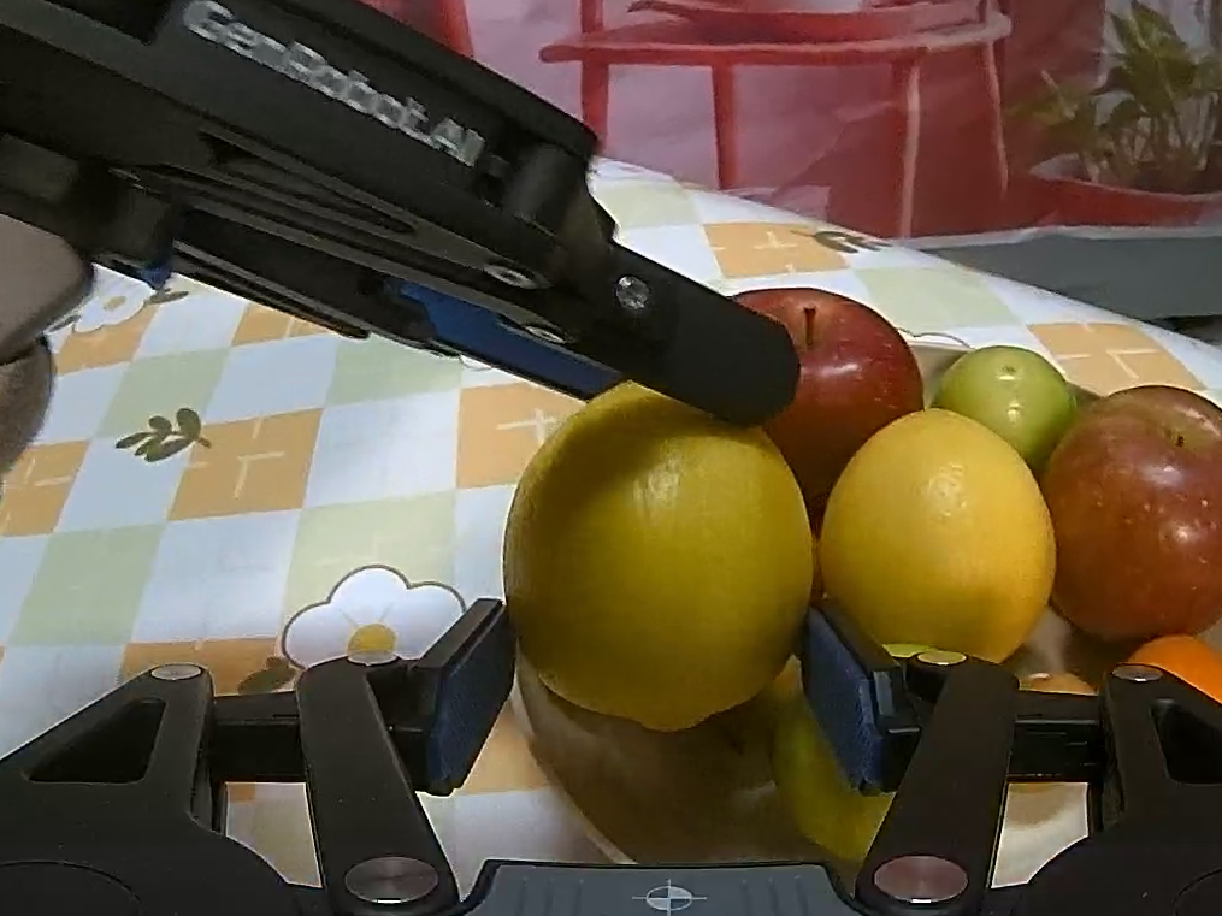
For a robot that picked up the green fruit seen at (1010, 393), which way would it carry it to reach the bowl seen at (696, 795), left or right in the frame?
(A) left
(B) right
A
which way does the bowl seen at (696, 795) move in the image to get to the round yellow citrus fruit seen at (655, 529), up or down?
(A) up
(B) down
A
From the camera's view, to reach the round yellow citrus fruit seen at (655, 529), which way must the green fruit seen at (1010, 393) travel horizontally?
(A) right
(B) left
B
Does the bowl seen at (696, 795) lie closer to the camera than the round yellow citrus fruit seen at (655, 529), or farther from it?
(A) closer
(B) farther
B
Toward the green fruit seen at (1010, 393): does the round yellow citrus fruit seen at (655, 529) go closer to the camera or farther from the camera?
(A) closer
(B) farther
B
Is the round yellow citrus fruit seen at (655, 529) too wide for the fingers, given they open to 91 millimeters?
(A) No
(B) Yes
A
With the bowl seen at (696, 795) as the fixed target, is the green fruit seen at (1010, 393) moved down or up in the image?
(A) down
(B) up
A
